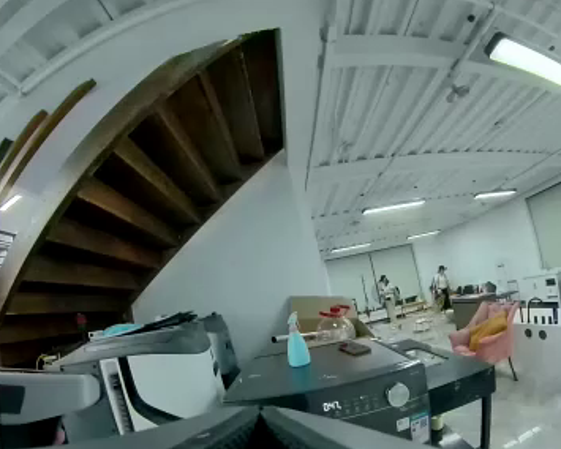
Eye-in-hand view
Query: How far from the camera would you say the dial at (x=400, y=396) is in m? Roughly is fine.
Result: 0.49 m.
Query: Give me the direct distance from the surface at (x=299, y=391) to the dial at (x=400, y=396). (Unit: m) Roughly is fine.
Result: 0.28 m.
Query: what is distance of the surface at (x=188, y=228) to the camera
(Unit: m) Roughly is fine.
Result: 2.14 m.
Query: How far away from the viewer does the surface at (x=217, y=353) sit in m? Roughly is fine.
Result: 1.37 m.
